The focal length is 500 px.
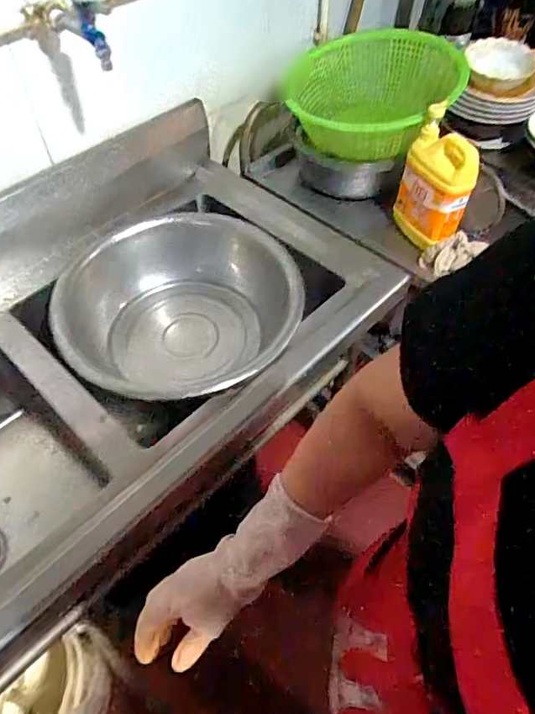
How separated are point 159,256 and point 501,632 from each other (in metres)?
0.999

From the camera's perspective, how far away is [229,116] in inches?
45.26

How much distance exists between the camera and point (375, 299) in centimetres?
93.3

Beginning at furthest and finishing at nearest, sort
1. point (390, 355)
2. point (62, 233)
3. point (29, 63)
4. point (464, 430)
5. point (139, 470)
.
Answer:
point (62, 233) > point (29, 63) > point (139, 470) > point (390, 355) > point (464, 430)

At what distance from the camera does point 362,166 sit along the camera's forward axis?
1098 millimetres

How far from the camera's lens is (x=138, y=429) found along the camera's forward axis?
78.1 centimetres

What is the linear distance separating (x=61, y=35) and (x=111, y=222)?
1.111 ft

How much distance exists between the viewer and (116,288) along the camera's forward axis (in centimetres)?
107.4

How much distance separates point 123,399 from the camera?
2.667 ft

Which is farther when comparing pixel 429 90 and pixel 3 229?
pixel 429 90

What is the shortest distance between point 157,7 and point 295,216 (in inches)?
18.20

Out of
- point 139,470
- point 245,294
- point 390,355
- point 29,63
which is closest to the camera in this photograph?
point 390,355

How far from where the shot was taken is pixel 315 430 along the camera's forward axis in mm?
504

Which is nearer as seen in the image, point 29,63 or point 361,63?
point 29,63

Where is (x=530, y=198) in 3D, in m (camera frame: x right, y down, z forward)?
(0.575, -0.347, 1.111)

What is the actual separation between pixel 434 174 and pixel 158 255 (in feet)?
1.946

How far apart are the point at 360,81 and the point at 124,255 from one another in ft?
2.211

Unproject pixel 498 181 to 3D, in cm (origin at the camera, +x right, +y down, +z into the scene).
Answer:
(51.4, -39.2, 112.8)

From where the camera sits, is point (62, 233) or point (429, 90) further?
point (429, 90)

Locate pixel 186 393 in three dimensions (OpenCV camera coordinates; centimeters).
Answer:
(-13.1, 5.8, 81.2)

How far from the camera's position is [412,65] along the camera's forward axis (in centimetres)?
116.7

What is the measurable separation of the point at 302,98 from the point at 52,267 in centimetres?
71.8

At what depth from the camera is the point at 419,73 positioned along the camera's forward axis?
3.849 ft
